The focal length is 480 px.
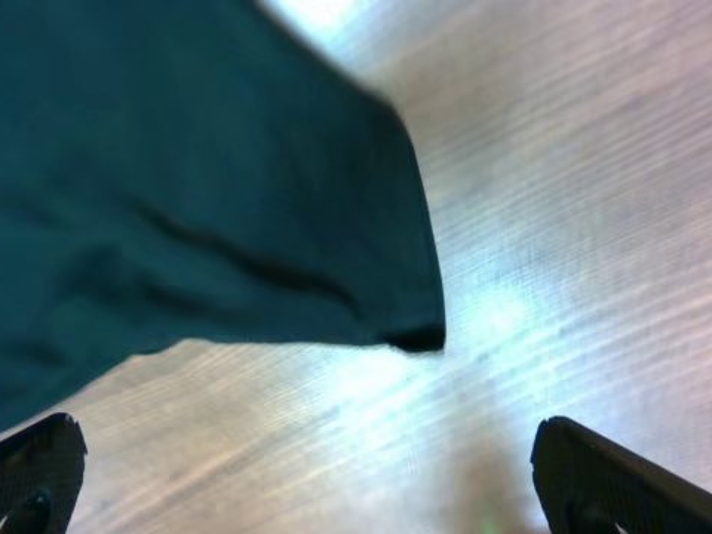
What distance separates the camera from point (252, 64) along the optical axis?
0.212 m

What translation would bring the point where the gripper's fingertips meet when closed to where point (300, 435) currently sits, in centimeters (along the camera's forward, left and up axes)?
(22.1, 2.7, -7.7)

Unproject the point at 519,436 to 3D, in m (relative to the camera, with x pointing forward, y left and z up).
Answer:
(0.311, -0.101, -0.106)

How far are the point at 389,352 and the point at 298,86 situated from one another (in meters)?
0.154

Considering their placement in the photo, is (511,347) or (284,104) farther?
(511,347)

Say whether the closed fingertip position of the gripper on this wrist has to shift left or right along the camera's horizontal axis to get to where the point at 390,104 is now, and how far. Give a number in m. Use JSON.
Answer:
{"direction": "right", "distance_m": 0.025}

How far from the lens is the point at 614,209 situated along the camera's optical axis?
243 millimetres

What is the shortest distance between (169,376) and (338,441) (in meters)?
0.118

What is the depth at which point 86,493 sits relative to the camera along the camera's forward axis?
0.348 metres

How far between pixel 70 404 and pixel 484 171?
299 mm

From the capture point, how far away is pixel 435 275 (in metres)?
0.259

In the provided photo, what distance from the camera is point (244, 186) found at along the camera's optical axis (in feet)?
0.777

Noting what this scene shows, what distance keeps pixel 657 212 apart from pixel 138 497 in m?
0.383

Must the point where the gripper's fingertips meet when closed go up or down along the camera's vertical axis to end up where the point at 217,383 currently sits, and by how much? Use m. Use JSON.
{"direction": "down", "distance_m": 0.039}

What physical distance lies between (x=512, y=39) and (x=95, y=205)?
0.710ft

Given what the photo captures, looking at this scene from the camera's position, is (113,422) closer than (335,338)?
No

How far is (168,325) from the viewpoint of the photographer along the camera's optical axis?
0.275 metres

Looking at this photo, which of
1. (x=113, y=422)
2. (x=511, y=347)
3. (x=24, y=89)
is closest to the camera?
(x=24, y=89)

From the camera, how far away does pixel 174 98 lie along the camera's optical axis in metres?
0.219

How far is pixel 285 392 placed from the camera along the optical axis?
298 mm

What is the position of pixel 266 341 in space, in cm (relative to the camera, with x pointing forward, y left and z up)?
(28.1, 5.3, -4.4)

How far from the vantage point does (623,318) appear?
270 mm

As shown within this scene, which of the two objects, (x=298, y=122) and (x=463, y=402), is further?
(x=463, y=402)

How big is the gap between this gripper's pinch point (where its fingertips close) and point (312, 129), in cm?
16.5

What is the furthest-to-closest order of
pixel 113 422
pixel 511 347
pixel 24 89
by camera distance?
pixel 113 422
pixel 511 347
pixel 24 89

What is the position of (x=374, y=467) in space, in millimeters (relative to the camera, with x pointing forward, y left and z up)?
(327, -12, -135)

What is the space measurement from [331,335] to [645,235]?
167 mm
